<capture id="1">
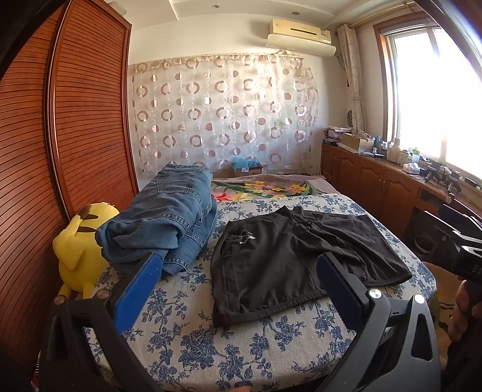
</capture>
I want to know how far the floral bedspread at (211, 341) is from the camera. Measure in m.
About 0.19 m
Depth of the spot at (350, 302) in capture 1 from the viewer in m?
About 0.06 m
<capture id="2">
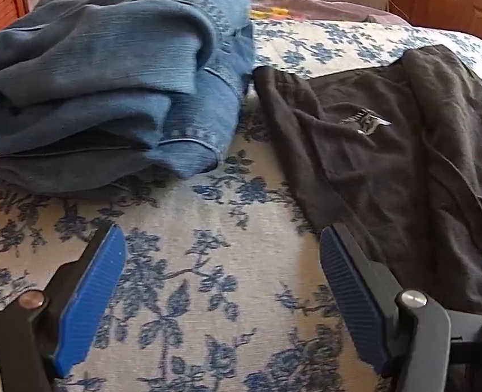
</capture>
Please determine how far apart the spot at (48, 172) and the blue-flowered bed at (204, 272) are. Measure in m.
About 0.09 m
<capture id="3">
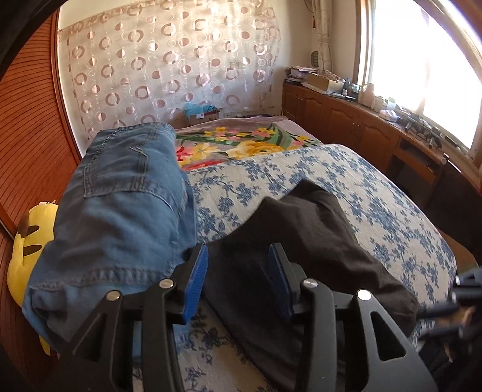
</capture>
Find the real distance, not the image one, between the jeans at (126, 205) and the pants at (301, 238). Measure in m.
About 0.17 m
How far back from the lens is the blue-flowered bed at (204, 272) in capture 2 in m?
About 0.17 m
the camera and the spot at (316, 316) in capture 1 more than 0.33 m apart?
No
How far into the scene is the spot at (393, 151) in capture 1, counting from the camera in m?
About 1.25 m
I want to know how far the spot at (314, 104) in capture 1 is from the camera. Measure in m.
About 1.93 m
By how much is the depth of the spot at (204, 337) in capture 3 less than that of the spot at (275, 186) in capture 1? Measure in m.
1.26 m
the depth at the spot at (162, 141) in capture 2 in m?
About 0.17 m
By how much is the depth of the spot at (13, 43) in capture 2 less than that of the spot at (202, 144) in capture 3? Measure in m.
0.89 m
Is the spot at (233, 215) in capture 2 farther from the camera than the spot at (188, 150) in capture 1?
No
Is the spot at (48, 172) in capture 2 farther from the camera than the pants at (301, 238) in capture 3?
No
